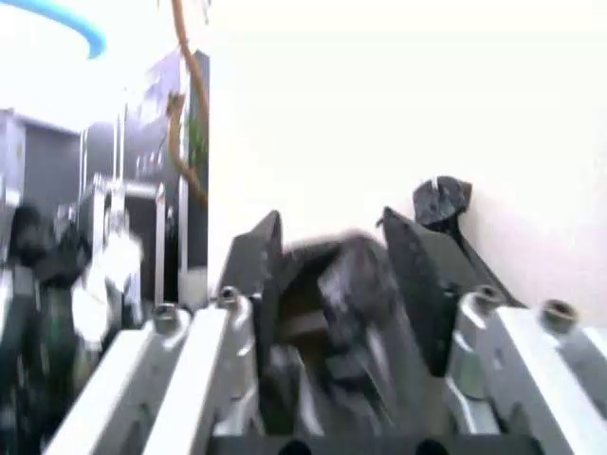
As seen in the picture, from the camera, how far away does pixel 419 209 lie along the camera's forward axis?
43.3 cm

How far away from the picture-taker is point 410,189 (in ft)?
1.65

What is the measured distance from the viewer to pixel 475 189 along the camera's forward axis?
44.0cm

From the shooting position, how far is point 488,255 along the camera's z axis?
0.42m

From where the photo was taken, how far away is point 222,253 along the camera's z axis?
0.79 meters

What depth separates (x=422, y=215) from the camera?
0.43 metres

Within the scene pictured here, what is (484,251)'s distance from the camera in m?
0.43
